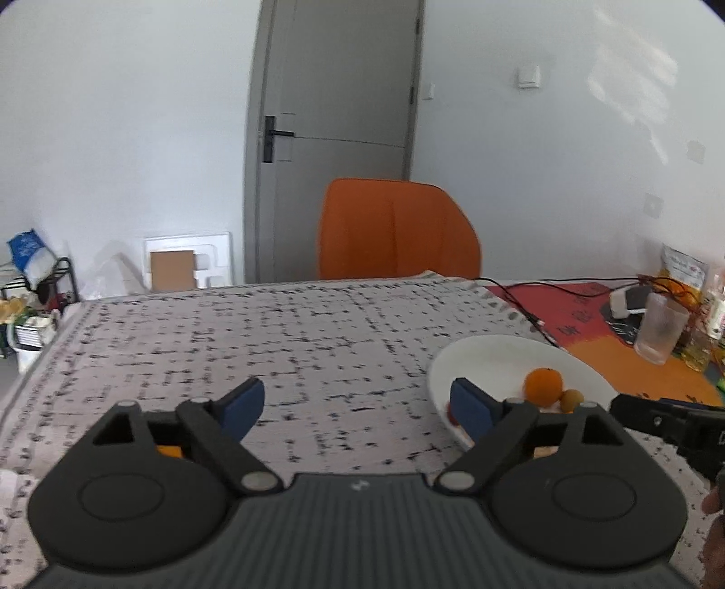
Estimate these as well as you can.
Looking at this photo, would you say point (272, 125) is nearer to the camera than point (492, 210)? Format: JSON Answer: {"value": false}
Is point (219, 381) or is point (488, 80) the farther one from the camera? Format: JSON Answer: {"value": "point (488, 80)"}
What distance separates point (528, 203) from the camera? Answer in inches. Format: JSON Answer: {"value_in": 40.1}
Distance of point (366, 157) from the lens? Answer in inches. Format: JSON Answer: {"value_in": 65.3}
Find the distance between point (219, 381) and point (366, 157). Answer in inches. Format: JSON Answer: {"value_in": 63.4}
